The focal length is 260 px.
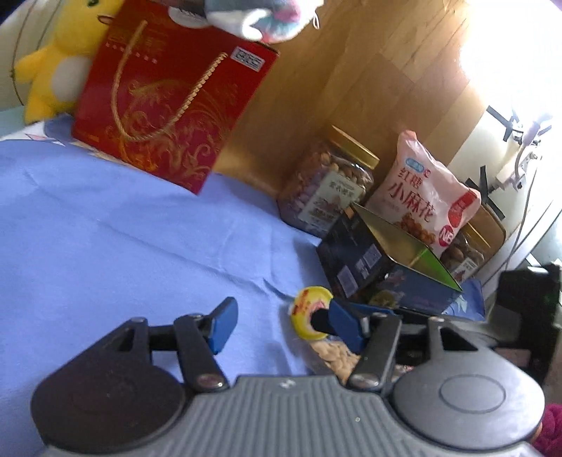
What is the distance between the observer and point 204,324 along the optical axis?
10.1 centimetres

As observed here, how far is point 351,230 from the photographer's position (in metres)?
0.319

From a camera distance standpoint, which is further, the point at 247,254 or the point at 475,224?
the point at 475,224

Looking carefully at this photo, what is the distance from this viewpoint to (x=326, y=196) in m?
0.367

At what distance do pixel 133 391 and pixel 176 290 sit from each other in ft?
0.472

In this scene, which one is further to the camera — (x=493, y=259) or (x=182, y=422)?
(x=493, y=259)

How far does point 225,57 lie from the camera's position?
21.9 centimetres

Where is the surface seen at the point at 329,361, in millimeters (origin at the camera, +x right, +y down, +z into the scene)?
(34, 97, 195)

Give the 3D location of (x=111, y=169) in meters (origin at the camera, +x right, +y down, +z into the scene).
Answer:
(-0.190, -0.078, 0.228)

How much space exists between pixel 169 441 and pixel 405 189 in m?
0.460

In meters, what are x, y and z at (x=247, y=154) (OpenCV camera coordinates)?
(-0.067, -0.146, 0.416)

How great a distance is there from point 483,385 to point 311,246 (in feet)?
1.064

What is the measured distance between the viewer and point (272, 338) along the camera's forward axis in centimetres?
20.3

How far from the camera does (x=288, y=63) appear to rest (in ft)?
1.093

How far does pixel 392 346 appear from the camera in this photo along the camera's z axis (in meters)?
0.079

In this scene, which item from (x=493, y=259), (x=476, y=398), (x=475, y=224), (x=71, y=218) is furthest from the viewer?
(x=493, y=259)

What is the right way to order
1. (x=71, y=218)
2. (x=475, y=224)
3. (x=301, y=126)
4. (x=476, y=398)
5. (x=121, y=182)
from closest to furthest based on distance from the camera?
(x=476, y=398) < (x=71, y=218) < (x=121, y=182) < (x=301, y=126) < (x=475, y=224)

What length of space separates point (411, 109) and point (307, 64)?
198 millimetres

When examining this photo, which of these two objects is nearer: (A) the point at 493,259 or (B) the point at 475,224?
(B) the point at 475,224

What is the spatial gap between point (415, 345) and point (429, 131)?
462 mm

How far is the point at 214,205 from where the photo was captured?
12.22 inches

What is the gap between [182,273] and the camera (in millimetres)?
201

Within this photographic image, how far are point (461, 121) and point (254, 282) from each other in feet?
1.618
